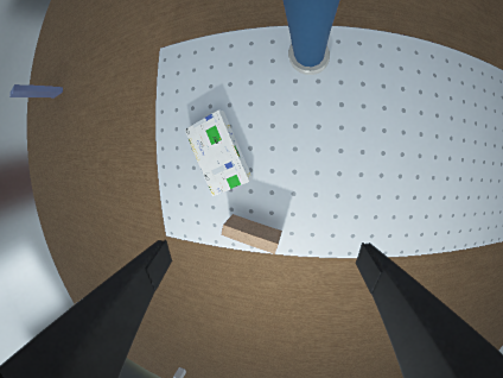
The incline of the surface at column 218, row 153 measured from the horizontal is 0°.
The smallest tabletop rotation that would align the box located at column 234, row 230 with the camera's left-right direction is 14°.
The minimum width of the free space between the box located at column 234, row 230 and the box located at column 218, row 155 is 62 millimetres.
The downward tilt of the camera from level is 69°.
